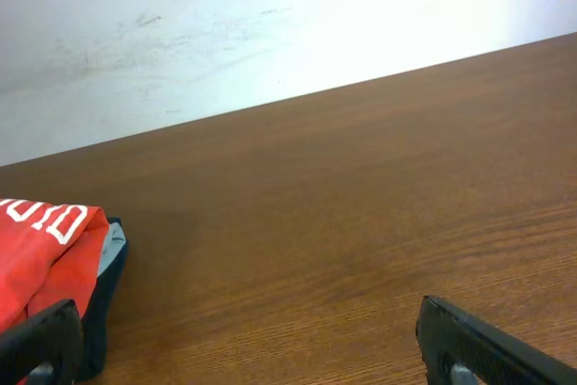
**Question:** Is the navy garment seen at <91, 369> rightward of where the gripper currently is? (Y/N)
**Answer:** N.

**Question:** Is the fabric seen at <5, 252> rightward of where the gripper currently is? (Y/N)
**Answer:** N.

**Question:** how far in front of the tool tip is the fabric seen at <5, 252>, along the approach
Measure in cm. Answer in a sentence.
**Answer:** Along where the gripper points, the separation between its tips and the fabric seen at <5, 252> is 11 centimeters.

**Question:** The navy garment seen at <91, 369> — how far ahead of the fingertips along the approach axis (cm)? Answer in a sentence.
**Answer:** In the gripper's forward direction, the gap from the tips to the navy garment seen at <91, 369> measures 10 centimeters.

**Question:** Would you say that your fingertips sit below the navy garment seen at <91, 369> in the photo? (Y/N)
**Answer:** N.

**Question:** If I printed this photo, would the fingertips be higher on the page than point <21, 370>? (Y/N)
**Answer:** Y.

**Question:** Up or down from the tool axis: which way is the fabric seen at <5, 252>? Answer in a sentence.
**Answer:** In the gripper's own frame, the vertical direction toward the fabric seen at <5, 252> is down.

